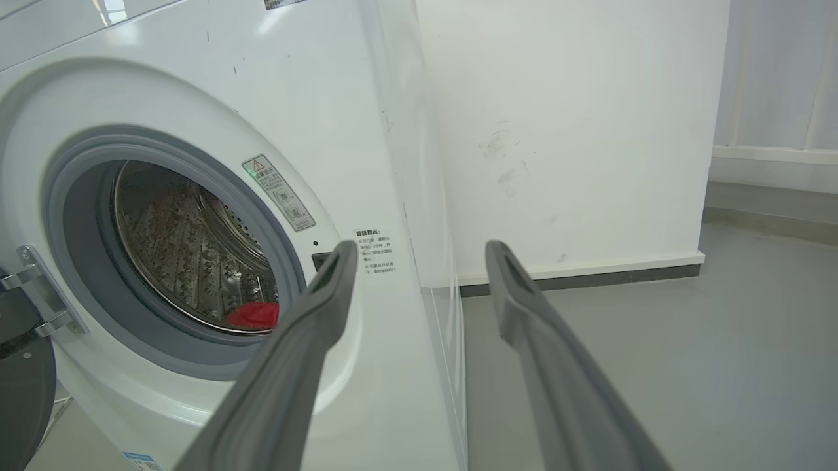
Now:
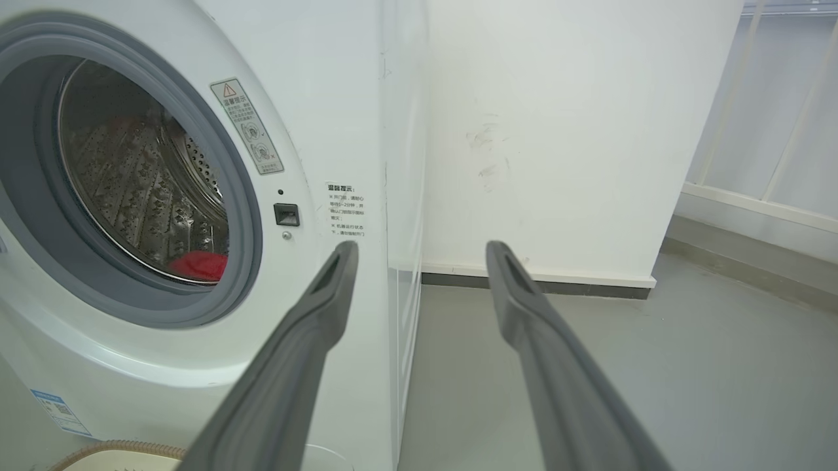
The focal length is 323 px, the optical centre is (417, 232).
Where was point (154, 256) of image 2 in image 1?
[212, 313]
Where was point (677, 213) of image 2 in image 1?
[715, 180]
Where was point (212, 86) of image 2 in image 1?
[243, 164]
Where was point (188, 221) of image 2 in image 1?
[237, 275]
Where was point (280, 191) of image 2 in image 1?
[315, 242]
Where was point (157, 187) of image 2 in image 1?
[205, 249]
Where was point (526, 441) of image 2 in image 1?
hidden
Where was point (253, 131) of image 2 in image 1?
[283, 195]
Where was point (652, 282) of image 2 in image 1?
[701, 257]
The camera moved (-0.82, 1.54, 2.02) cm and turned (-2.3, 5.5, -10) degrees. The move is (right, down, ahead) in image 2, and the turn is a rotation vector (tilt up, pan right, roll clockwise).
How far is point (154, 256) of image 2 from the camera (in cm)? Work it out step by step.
In image 1: (212, 313)
Lens distortion: small
With the camera's turn undone = (212, 313) rotated by (2.3, -5.5, 10) degrees = (157, 263)
Disparity in y = 263 - 256 = 7 px, too small to triangulate
Depth by eye ≈ 60.8 cm
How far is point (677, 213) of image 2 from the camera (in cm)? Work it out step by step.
In image 1: (715, 180)
Lens distortion: too large to triangulate
Depth by eye ≈ 137.2 cm
